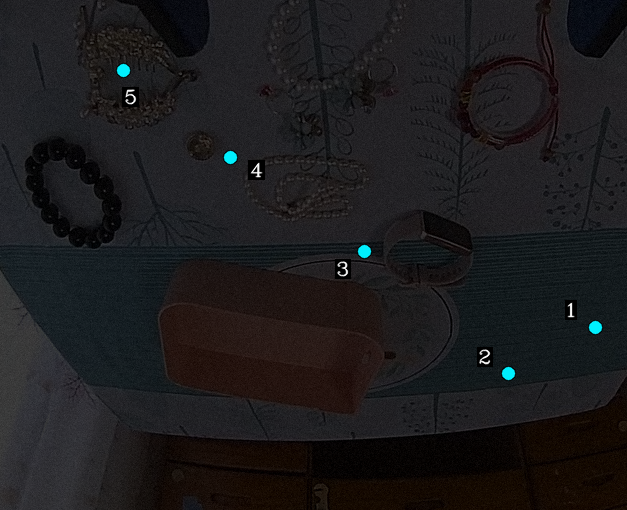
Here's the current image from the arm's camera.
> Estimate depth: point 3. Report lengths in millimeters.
355
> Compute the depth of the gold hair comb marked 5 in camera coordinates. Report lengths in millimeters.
264
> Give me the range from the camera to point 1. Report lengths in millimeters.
415
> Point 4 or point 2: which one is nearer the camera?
point 4
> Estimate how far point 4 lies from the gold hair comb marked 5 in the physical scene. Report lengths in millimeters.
91
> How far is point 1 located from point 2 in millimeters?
107
